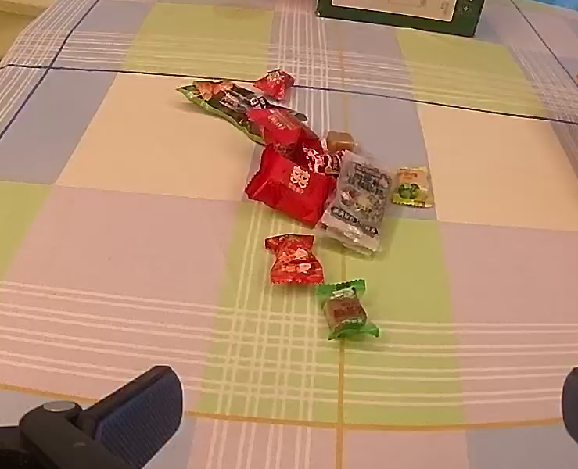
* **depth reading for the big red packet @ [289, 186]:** 40.8 centimetres
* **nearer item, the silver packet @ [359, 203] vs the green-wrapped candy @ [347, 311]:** the green-wrapped candy
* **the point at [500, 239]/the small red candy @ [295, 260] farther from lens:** the point at [500, 239]
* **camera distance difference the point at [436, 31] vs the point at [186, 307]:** 33.1 centimetres
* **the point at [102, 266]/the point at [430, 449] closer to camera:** the point at [430, 449]
